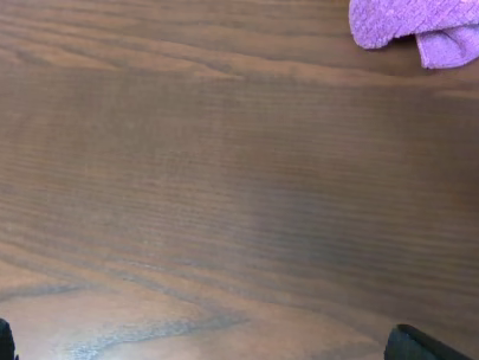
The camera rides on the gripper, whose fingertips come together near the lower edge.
If we only count the gripper's forward direction, how far is the cloth located at <460, 27> from the fingertips? In centimeters, please. Tell me briefly.
Close to 22.0 cm.

For the fingers to point straight at the cloth located at <460, 27>, how much horizontal and vertical travel is needed? In centimeters, please. Answer in a sentence.
Translate 18.1 cm right and 7.8 cm up.

